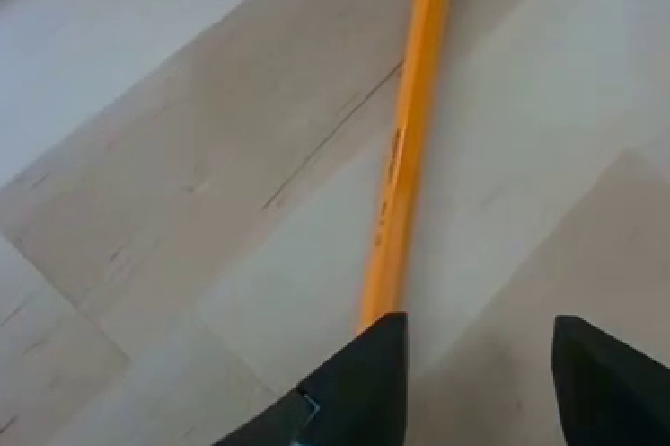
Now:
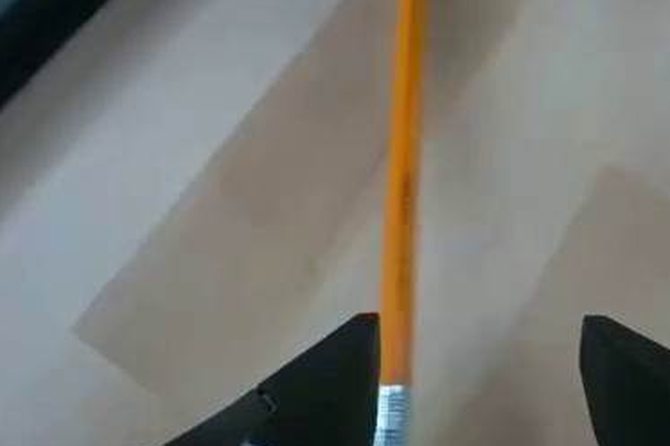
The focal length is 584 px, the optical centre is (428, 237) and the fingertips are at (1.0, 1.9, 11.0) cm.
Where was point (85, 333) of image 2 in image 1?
out of view
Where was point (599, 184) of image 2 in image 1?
[609, 169]
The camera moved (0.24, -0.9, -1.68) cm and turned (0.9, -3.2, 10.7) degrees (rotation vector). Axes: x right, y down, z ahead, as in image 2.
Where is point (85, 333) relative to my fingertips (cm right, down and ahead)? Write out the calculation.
In image 1: out of view, so can't triangulate
Depth by eye ~ 13.5 cm
Right of the camera = (x - centre x) * depth / focal length = (85 - 428) * 13.5 / 584 = -7.9 cm
Down from the camera = (y - centre y) * depth / focal length = (333 - 237) * 13.5 / 584 = 2.2 cm
From the fingertips = (right, down, depth) - fingertips = (-7.9, 2.2, 13.5) - (1.0, 1.9, 11.0) = (-8.9, 0.3, 2.5) cm
Between the fingers? no
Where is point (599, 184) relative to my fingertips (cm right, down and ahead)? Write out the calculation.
In image 1: (609, 169)
Lens distortion: small
Corrected for the turn = (609, 169) rotated by (-0.9, 3.2, -10.7) degrees = (629, 141)
Disparity in y = 141 - 184 = -43 px
Pixels from centre = 141 - 237 = -96 px
Depth = (focal length * move down - pixels from centre * move ahead) / disparity = (584 * (-0.9) - (-96) * (-1.68)) / (-43) = (-525.6 - 161.28) / (-43) = -686.88 / (-43) = 16.0 cm
Right of the camera = (x - centre x) * depth / focal length = (599 - 428) * 16.0 / 584 = 4.7 cm
Down from the camera = (y - centre y) * depth / focal length = (184 - 237) * 16.0 / 584 = -1.5 cm
From the fingertips = (right, down, depth) - fingertips = (4.7, -1.5, 16.0) - (1.0, 1.9, 11.0) = (3.7, -3.4, 5.0) cm
Between the fingers? no
